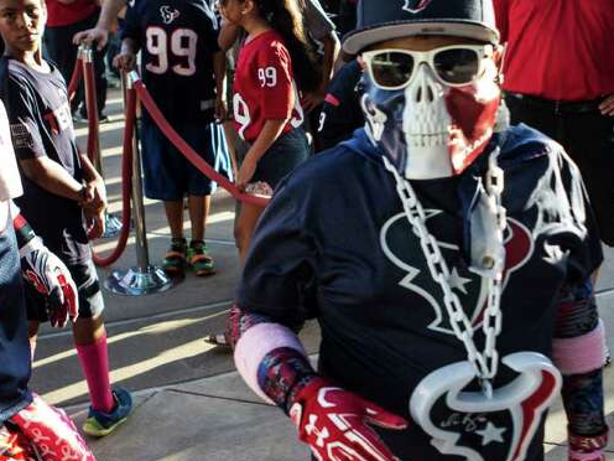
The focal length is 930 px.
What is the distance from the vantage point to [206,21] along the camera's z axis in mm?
5192

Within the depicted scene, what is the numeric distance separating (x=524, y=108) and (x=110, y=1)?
3.18 metres

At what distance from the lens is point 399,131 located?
1643 millimetres

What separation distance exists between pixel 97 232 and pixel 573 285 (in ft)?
7.53

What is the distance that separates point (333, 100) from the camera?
3724 mm

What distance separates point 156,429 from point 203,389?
374mm

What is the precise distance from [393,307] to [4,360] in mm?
918

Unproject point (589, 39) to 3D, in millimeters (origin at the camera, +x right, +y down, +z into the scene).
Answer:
(1269, -858, 4083)

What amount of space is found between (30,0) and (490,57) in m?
2.37

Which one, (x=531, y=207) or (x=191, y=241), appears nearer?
(x=531, y=207)

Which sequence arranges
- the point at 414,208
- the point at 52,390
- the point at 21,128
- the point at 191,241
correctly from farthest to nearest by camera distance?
the point at 191,241
the point at 52,390
the point at 21,128
the point at 414,208

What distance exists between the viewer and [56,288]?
2384 millimetres

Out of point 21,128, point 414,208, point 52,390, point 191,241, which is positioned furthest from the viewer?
point 191,241

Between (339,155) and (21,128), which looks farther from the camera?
(21,128)

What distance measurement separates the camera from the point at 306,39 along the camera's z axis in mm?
4696

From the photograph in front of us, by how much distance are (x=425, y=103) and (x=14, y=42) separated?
236cm

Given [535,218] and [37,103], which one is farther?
[37,103]

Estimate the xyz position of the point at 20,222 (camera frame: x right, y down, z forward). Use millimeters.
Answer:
(-715, -22, 2402)

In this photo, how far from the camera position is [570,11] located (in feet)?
13.4

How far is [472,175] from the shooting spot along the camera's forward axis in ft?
5.53

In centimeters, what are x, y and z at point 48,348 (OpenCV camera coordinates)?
(-127, 58, 477)

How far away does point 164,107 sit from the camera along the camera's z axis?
5245mm

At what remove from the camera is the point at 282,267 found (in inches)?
69.3
